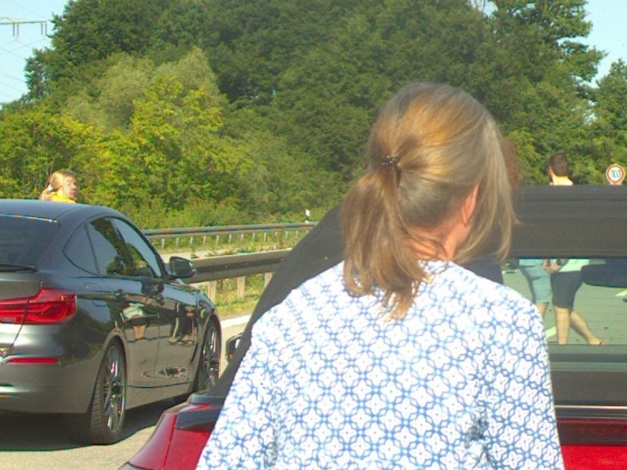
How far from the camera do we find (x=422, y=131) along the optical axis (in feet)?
12.1

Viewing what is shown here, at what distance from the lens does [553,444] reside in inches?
146

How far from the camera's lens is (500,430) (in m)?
3.62

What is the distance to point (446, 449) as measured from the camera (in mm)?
3614

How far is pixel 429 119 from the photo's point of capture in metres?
3.73

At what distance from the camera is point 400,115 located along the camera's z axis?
3636mm

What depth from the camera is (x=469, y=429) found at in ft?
11.9

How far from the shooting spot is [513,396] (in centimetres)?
362

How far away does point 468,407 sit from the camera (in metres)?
3.60
